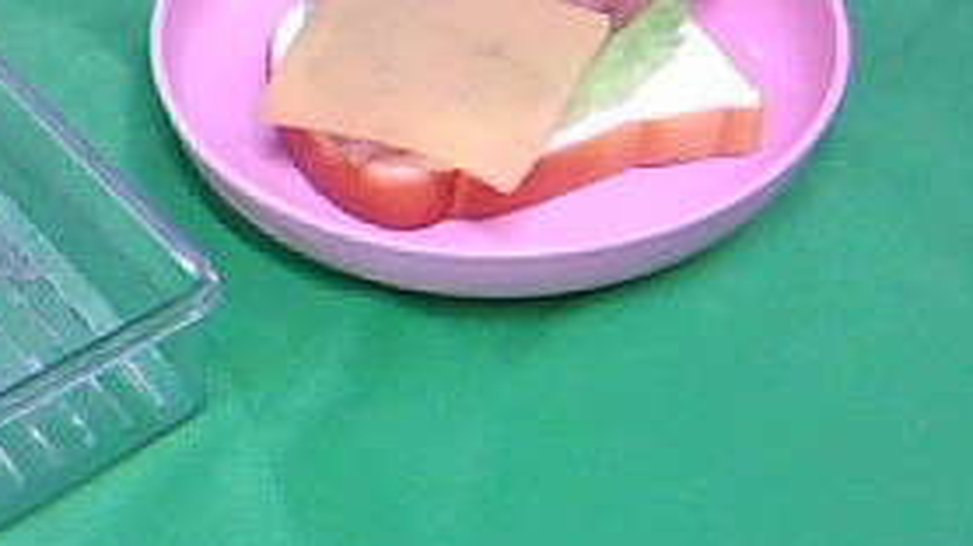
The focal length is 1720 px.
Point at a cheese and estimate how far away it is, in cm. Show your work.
Position in the image: (425, 57)
Edges: (307, 30), (565, 107)
Size in the image = sqrt((565 - 307)**2 + (107 - 30)**2) = 269 px
Physical size ~ 8.4 cm
Depth = focal length * physical size / size in the image = 1720 * 8.4 / 269 = 53.7 cm
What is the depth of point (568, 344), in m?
0.480
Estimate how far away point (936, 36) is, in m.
0.563
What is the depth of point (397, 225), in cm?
50.4
